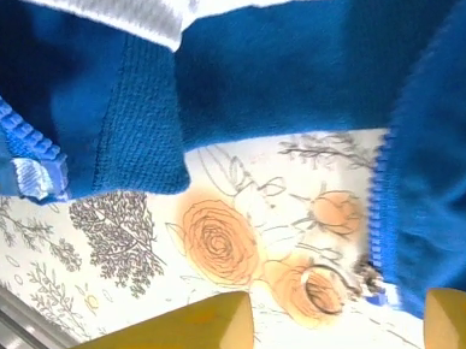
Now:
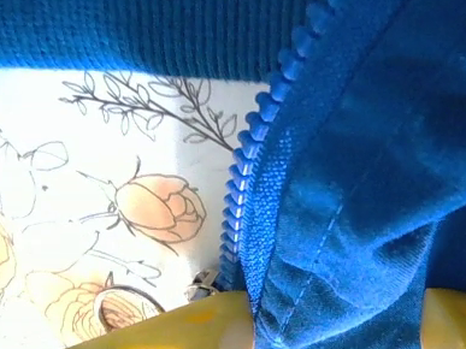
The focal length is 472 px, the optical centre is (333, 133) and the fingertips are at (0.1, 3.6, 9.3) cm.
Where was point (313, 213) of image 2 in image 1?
[414, 194]
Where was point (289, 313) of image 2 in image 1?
[413, 270]
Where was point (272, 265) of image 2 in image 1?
[399, 239]
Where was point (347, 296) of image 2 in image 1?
[445, 245]
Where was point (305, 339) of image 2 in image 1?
[425, 287]
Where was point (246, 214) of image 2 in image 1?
[381, 207]
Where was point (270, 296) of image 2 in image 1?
[400, 262]
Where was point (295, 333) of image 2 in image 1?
[419, 285]
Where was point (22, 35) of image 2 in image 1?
[263, 119]
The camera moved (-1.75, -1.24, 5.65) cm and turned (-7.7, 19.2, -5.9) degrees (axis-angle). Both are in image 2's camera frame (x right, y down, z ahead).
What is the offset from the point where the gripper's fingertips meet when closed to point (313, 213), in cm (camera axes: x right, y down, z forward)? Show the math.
In image 1: (414, 194)
Lens distortion: small
Without the rotation = (414, 194) rotated by (7.7, -19.2, 5.9) degrees = (251, 130)
Shift in y = 130 − 213 = -83 px
Pixels from centre = 130 − 133 = -3 px
Depth = (focal length × move down − pixels from centre × move ahead) ÷ shift = (472 × (-1.24) − (-3) × 5.65) ÷ (-83) = (-585.28 − (-16.95)) ÷ (-83) = -568.33 ÷ (-83) = 6.8 cm
Right of the camera = (x − centre x) × depth ÷ focal length = (313 − 333) × 6.8 ÷ 472 = -0.3 cm
Down from the camera = (y − centre y) × depth ÷ focal length = (213 − 133) × 6.8 ÷ 472 = 1.2 cm
From the fingertips = (right, down, depth) − fingertips = (-0.3, 1.2, 6.8) − (0.1, 3.6, 9.3) = (-0.4, -2.4, -2.5) cm
Between the fingers? no
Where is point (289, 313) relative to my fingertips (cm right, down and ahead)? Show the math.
In image 1: (413, 270)
Lens distortion: small
Without the rotation = (413, 270) rotated by (7.7, -19.2, 5.9) degrees = (242, 203)
Shift in y = 203 − 313 = -110 px
Pixels from centre = 203 − 133 = 70 px
Depth = (focal length × move down − pixels from centre × move ahead) ÷ shift = (472 × (-1.24) − 70 × 5.65) ÷ (-110) = (-585.28 − 395.5) ÷ (-110) = -980.78 ÷ (-110) = 8.9 cm
Right of the camera = (x − centre x) × depth ÷ focal length = (289 − 333) × 8.9 ÷ 472 = -0.8 cm
Down from the camera = (y − centre y) × depth ÷ focal length = (313 − 133) × 8.9 ÷ 472 = 3.4 cm
From the fingertips = (right, down, depth) − fingertips = (-0.8, 3.4, 8.9) − (0.1, 3.6, 9.3) = (-0.9, -0.2, -0.4) cm
Between the fingers? yes
